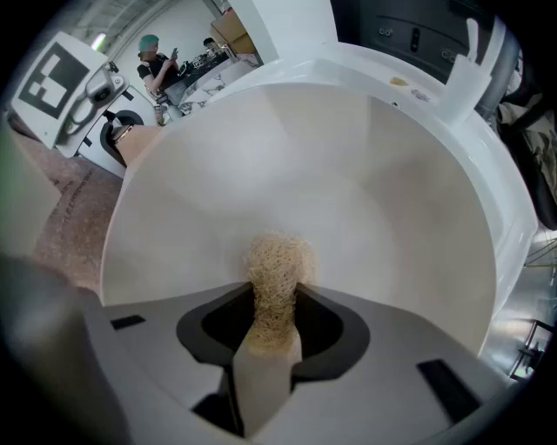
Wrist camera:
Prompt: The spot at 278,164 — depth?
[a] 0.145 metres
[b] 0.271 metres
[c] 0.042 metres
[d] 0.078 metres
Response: a

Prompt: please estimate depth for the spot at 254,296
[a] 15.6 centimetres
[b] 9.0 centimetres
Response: b

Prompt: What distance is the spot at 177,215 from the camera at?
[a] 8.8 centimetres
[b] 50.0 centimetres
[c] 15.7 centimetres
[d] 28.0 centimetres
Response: c

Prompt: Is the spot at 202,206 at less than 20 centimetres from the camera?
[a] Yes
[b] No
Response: a

